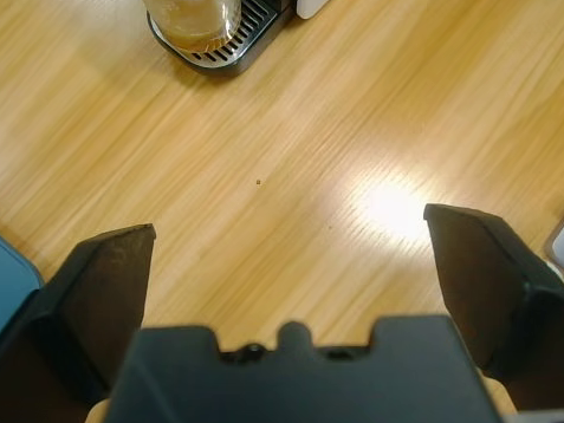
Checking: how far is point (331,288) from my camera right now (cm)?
27.6 centimetres.
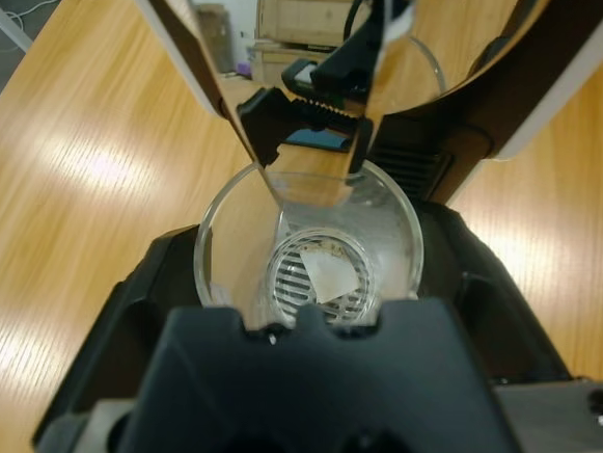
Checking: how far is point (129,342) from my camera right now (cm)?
7.4 centimetres.
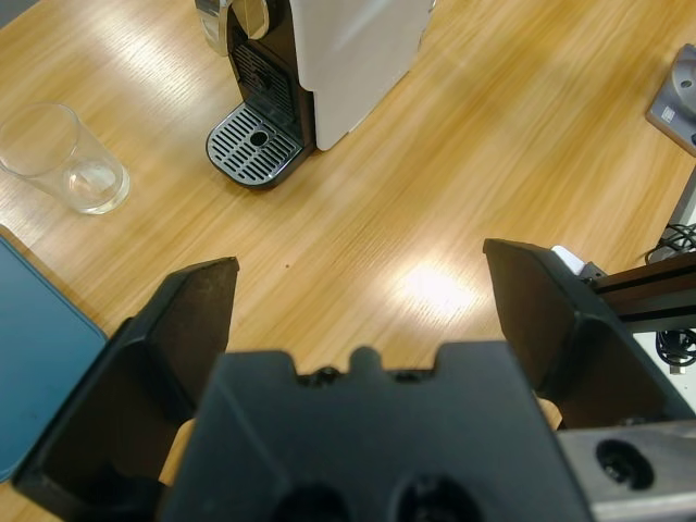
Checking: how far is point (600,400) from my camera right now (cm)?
7.3 centimetres.
